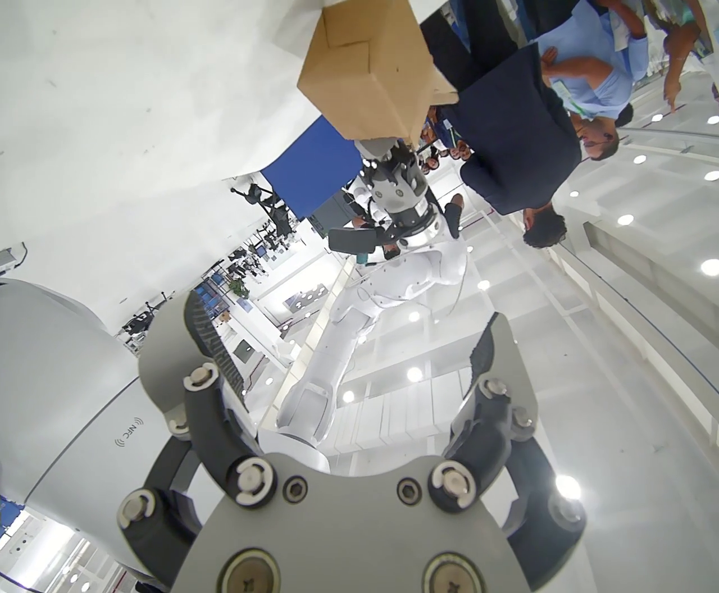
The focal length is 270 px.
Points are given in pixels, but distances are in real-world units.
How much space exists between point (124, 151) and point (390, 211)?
0.30 meters

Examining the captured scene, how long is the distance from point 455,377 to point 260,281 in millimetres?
5790

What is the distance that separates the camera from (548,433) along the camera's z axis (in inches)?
162.37

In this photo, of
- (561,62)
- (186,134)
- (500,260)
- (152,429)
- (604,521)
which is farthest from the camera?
(500,260)

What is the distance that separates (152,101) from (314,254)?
8.25 meters

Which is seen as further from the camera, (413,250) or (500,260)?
(500,260)

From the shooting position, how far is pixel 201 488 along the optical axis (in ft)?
1.10

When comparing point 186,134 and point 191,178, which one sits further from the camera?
point 191,178

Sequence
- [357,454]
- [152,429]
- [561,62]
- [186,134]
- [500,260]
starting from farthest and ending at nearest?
[500,260] → [357,454] → [561,62] → [152,429] → [186,134]

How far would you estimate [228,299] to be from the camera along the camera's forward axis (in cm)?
720.2

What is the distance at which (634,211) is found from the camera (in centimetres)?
417.8

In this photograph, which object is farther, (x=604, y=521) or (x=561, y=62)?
(x=604, y=521)

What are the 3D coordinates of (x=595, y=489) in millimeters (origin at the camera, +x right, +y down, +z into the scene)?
(3436, 2605, 3424)

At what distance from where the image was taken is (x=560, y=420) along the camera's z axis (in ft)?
13.57

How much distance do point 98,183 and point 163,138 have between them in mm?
71

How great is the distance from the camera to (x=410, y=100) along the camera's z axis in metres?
0.24

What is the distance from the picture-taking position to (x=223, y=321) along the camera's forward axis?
7.26 metres

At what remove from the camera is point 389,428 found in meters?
5.68

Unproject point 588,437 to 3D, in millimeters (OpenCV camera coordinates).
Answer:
(3594, 2012, 3806)

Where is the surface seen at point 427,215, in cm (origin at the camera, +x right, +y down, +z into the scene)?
(11.0, -12.4, 37.8)

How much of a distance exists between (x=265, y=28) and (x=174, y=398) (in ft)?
0.93

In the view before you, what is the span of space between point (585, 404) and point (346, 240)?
5.55 metres

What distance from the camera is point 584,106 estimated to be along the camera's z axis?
4.955ft
